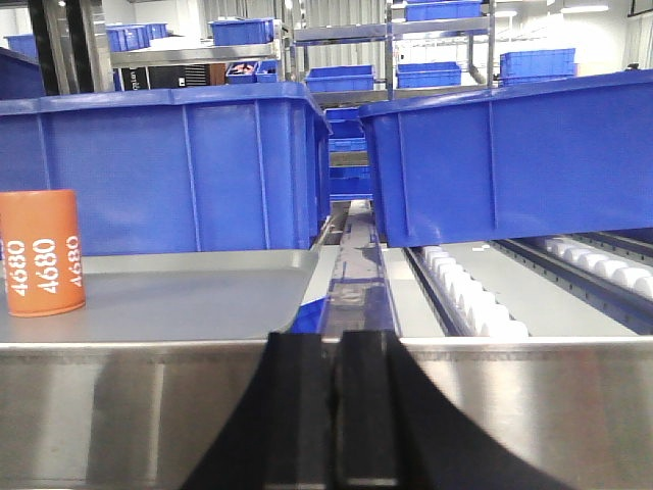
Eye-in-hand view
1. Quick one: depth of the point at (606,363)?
The camera is 7.8 inches from the point at (606,363).
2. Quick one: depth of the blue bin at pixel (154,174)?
The camera is 18.5 inches from the blue bin at pixel (154,174).
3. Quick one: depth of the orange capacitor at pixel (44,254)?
The camera is 12.8 inches from the orange capacitor at pixel (44,254).
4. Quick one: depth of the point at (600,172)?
The camera is 22.1 inches from the point at (600,172).
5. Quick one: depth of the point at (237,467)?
The camera is 2.8 inches from the point at (237,467).
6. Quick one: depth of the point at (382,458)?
The camera is 3.0 inches from the point at (382,458).
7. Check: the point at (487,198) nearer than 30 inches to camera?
yes
